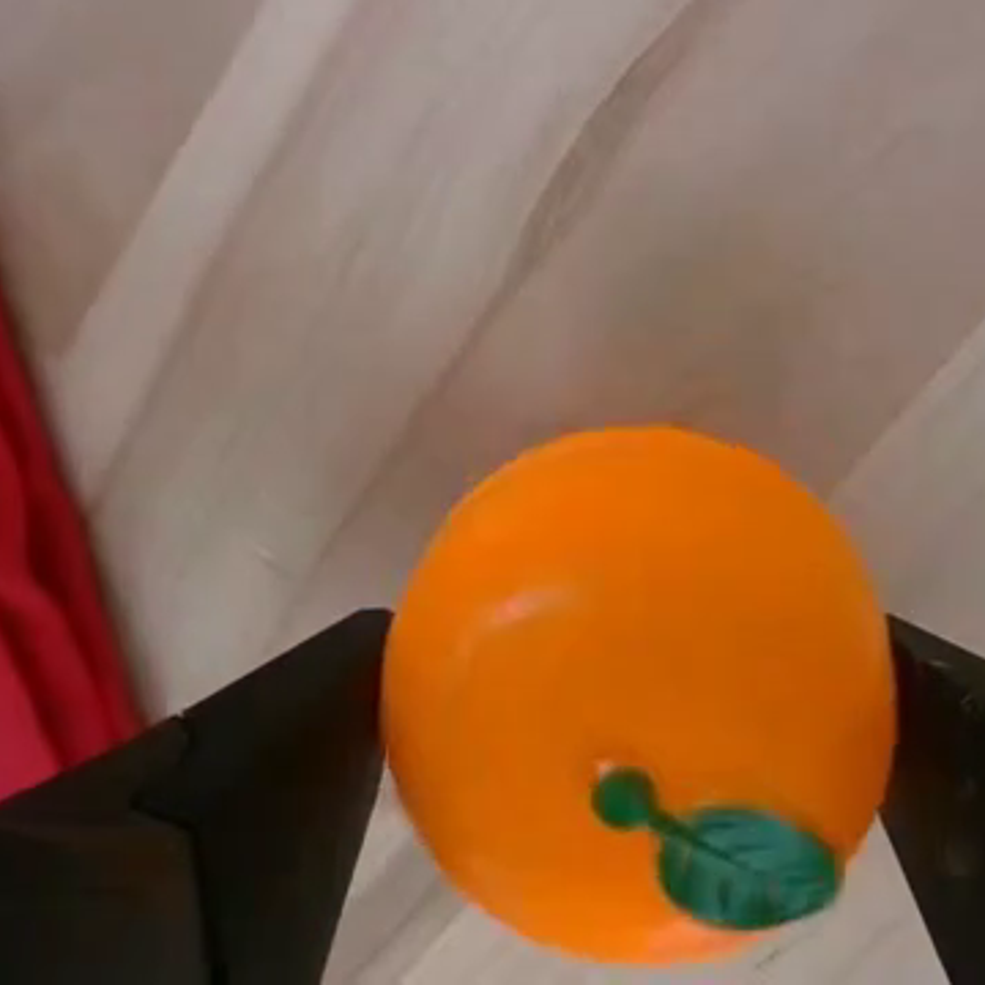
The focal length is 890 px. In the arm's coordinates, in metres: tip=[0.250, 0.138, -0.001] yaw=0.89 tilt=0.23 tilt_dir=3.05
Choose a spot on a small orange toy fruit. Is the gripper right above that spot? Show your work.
Small orange toy fruit: pixel (641, 682)
Going straight down, the gripper lands at: (607, 656)
Offset right in the picture ≈ 0.004 m
Offset up in the picture ≈ 0.010 m, after correcting for the viewing angle (in raw pixels, the point is below the landing spot)
Picture right, in the arm's axes = (cos(yaw), sin(yaw)) = (cos(0.89), sin(0.89)) = (0.629, 0.777)
Picture up, in the arm's axes = (-sin(yaw), cos(yaw)) = (-0.777, 0.629)
Move = offset right × picture right + offset up × picture up = 0.004 × (0.629, 0.777) + 0.010 × (-0.777, 0.629) = (-0.005, 0.009) m
Target = tip + move = (0.250, 0.138) + (-0.005, 0.009) = (0.245, 0.147) m
Length of the move = √((-0.005)² + 0.009²) = 0.010 m
Lined up (within 0.02 m)? 0.010 < 0.02, so yes
